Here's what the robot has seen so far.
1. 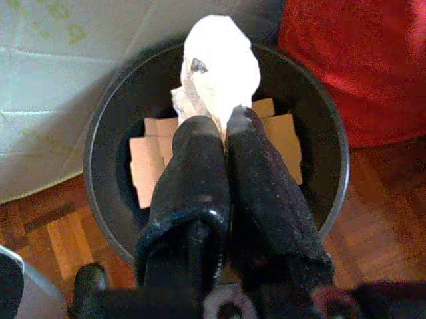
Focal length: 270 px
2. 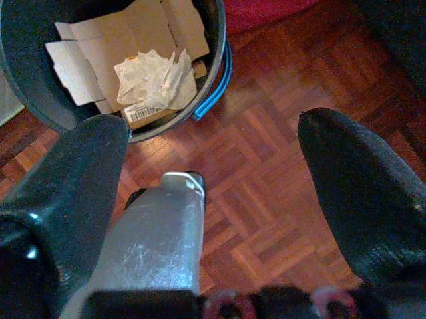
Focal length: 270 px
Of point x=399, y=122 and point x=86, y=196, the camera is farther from point x=399, y=122.
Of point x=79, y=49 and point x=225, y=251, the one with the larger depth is point x=225, y=251.
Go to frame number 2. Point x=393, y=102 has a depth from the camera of 59 centimetres.
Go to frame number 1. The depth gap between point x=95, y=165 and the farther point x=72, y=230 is 28 centimetres.
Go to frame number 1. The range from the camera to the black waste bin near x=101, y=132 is 29 centimetres.
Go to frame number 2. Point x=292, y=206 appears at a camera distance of 61 centimetres.
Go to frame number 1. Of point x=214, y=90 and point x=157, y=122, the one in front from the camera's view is point x=214, y=90.
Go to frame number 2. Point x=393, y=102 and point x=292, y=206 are 32 centimetres apart.
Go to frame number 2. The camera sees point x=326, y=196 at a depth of 8 centimetres.
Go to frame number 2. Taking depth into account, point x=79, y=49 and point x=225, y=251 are 51 centimetres apart.
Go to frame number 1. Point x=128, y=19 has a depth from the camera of 24 centimetres.
